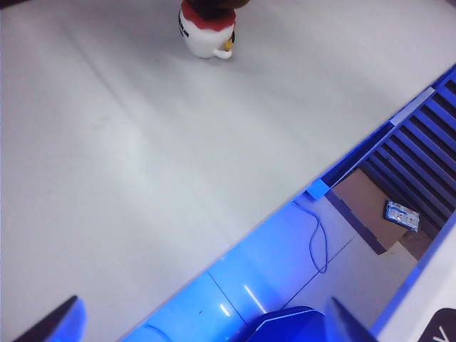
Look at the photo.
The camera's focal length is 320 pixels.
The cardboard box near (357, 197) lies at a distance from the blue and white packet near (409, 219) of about 18.5cm.
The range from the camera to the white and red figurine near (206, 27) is 29.6cm.
